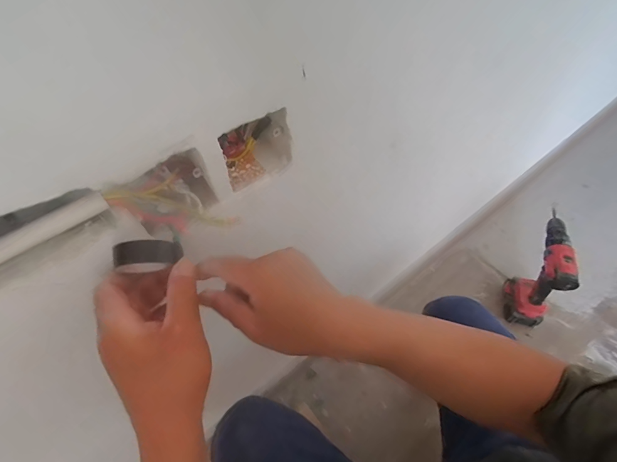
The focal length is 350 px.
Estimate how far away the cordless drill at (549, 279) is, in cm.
81.3
